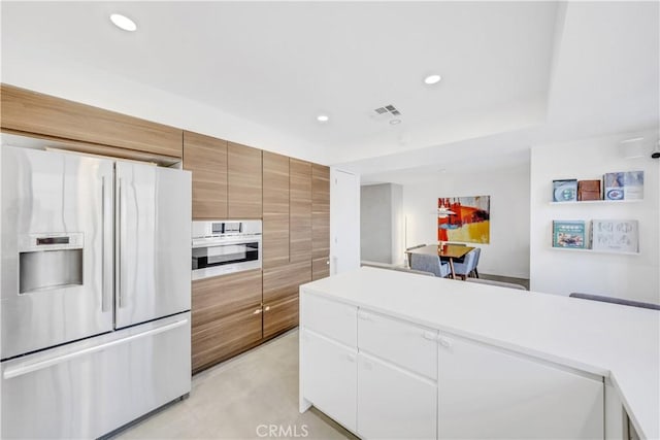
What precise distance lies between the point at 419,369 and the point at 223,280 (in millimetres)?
1934

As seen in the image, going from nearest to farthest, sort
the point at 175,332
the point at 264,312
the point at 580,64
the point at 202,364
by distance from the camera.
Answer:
the point at 580,64 < the point at 175,332 < the point at 202,364 < the point at 264,312

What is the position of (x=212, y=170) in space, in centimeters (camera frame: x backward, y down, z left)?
(-237, -48, 114)

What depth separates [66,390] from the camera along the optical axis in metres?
1.46

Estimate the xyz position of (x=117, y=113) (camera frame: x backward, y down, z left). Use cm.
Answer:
(-184, -80, 161)

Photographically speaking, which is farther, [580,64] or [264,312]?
[264,312]

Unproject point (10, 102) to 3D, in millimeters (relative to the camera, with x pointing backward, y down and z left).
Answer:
(-1478, -712, 1932)

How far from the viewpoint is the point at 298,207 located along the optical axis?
326 centimetres

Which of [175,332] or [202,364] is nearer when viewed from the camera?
[175,332]

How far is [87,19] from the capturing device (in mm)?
1384

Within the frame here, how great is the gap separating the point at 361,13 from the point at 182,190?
1724 millimetres

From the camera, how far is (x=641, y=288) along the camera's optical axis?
2322mm

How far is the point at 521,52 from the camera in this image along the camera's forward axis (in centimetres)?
161

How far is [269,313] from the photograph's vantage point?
9.41 ft

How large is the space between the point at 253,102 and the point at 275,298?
2166 mm

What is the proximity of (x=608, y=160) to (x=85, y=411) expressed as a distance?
15.5 ft

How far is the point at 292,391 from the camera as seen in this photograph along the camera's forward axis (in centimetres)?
207

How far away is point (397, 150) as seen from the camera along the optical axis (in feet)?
10.0

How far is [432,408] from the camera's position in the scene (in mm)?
1231

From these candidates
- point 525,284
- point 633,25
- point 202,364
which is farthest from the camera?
point 525,284

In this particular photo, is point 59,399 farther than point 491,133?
No

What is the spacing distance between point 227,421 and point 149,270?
1.24 metres

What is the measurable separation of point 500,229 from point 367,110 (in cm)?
497
